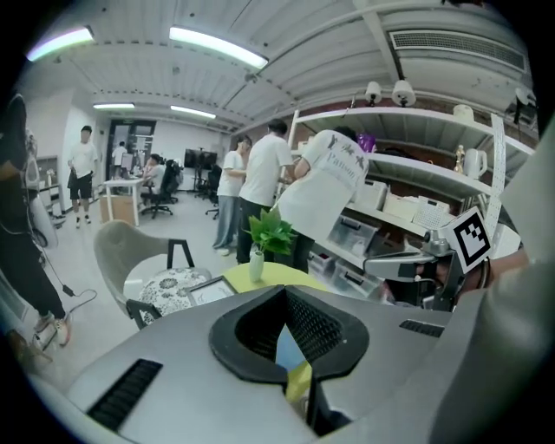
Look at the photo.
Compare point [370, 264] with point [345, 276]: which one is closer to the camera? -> Looks like point [370, 264].
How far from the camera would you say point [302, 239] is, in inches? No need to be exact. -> Around 35 inches.
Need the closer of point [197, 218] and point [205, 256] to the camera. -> Point [205, 256] is closer to the camera.
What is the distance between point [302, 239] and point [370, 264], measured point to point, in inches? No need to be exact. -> Somewhere around 28 inches.
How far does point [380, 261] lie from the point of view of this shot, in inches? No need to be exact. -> Somewhere near 6 inches.
